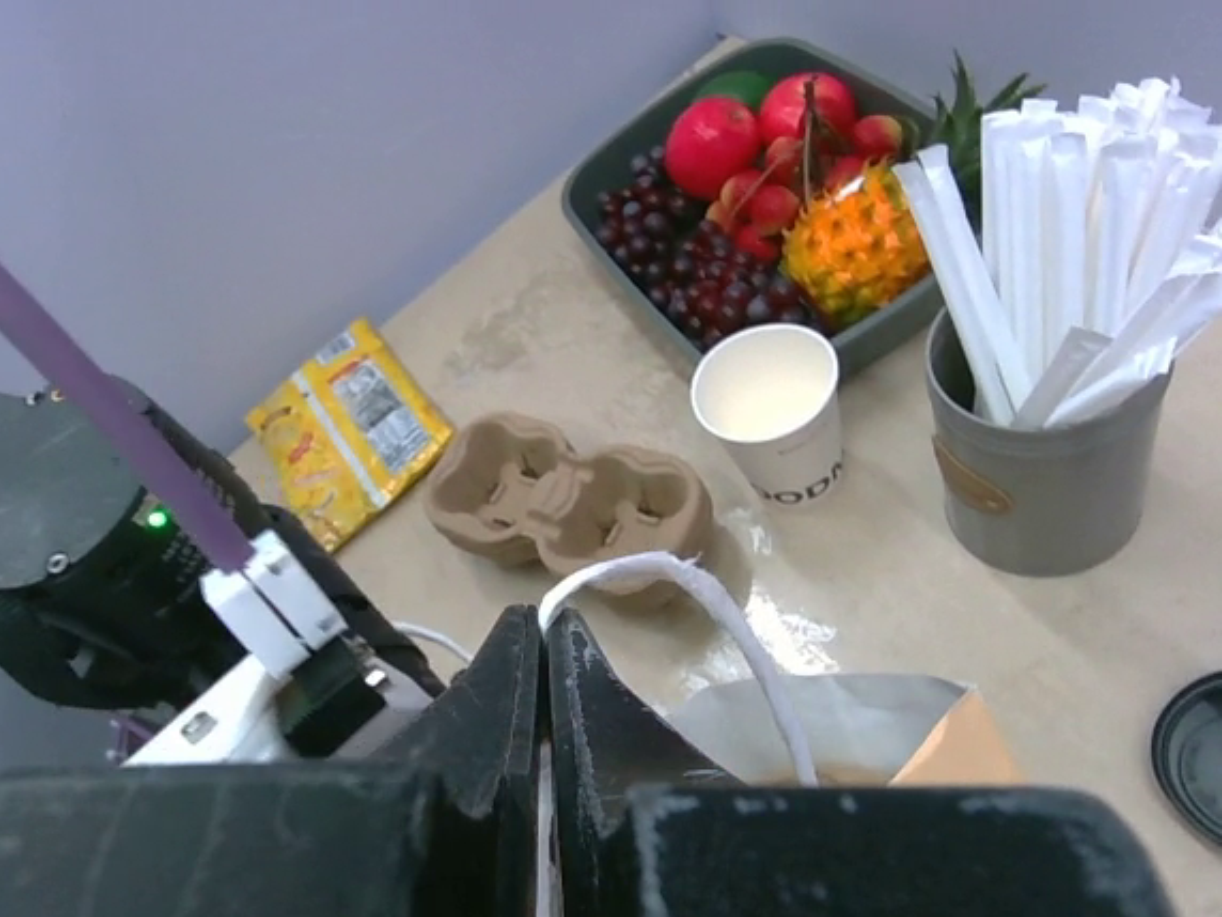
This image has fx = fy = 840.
How wide should I open the fingers to get around the white cup @ (x=763, y=390)? Use a full sentence.
Answer: In reality, the white cup @ (x=763, y=390) is 0.083 metres wide.
I need the actual distance from the white cup @ (x=763, y=390) to the black lid @ (x=1186, y=742), not the on-screen one. Use a full sentence.
Answer: The distance of the white cup @ (x=763, y=390) from the black lid @ (x=1186, y=742) is about 0.293 metres.
what depth is the white cup @ (x=763, y=390) at
Use a full sentence.
Answer: The white cup @ (x=763, y=390) appears at a camera distance of 0.536 metres.
